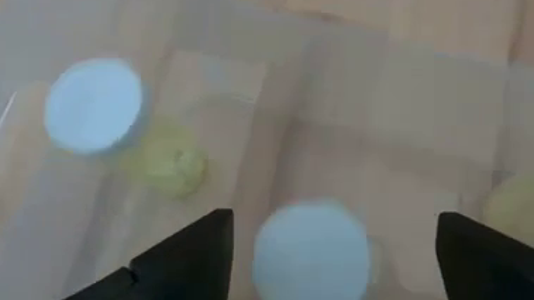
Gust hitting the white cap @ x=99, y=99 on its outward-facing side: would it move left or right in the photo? right
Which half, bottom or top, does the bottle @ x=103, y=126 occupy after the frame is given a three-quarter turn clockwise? bottom
